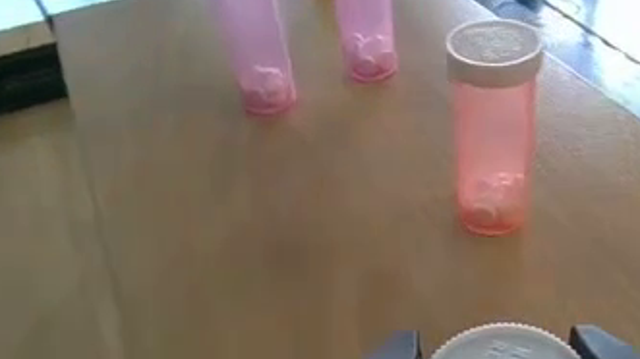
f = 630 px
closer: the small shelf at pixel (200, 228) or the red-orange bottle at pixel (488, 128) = the red-orange bottle
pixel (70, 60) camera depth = 13.2 in
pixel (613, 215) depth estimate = 7.6 in
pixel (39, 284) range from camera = 17.1 in
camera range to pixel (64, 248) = 18.0 in
